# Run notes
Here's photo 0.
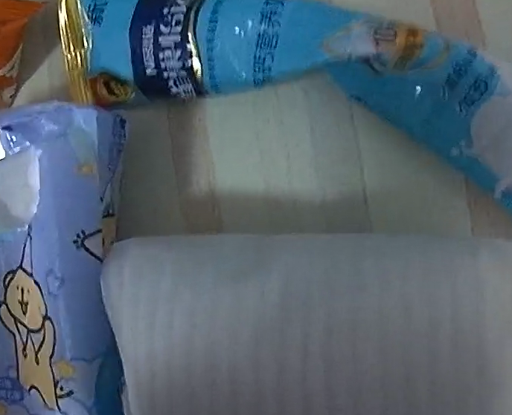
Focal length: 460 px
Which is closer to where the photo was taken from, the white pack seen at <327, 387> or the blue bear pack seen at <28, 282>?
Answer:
the white pack
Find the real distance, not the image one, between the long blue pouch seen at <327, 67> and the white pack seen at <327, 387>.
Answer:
Just about 81 millimetres.
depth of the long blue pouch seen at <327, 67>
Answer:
Looks like 118 millimetres.
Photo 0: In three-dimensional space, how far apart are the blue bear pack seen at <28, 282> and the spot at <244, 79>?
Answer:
80 millimetres or so.
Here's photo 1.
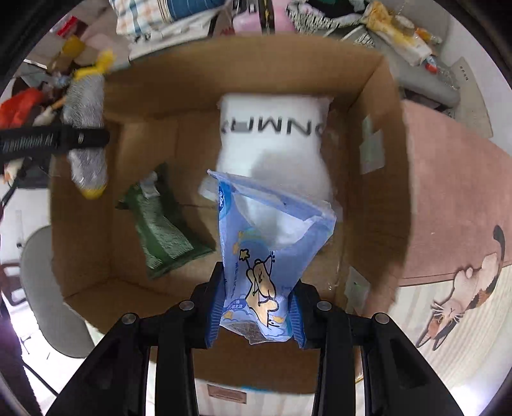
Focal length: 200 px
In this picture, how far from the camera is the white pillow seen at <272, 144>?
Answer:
Approximately 141 millimetres.
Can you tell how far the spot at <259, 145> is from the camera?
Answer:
Maybe 143 millimetres.
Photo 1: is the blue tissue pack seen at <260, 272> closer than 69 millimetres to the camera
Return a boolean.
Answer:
false
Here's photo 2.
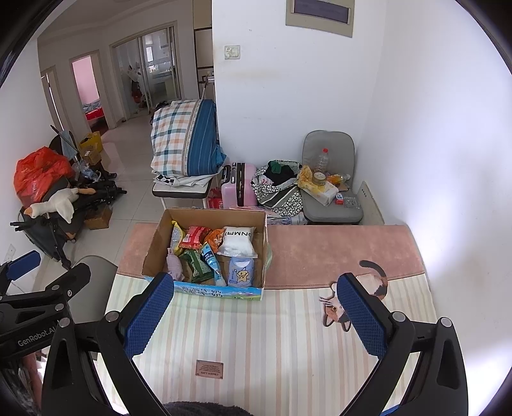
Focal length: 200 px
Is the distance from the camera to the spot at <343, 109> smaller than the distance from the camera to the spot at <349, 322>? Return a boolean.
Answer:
false
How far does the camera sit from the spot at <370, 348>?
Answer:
Somewhere near 63 millimetres.
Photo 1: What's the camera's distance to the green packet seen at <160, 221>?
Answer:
I'd estimate 184 millimetres.
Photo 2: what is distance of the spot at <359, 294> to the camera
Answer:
That's 83 millimetres.
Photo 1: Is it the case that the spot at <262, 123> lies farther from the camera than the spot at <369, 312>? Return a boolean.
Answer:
true
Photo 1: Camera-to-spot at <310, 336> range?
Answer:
The camera is 62 millimetres from the spot at <310, 336>.
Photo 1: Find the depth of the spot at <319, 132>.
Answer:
It's about 136 millimetres away.
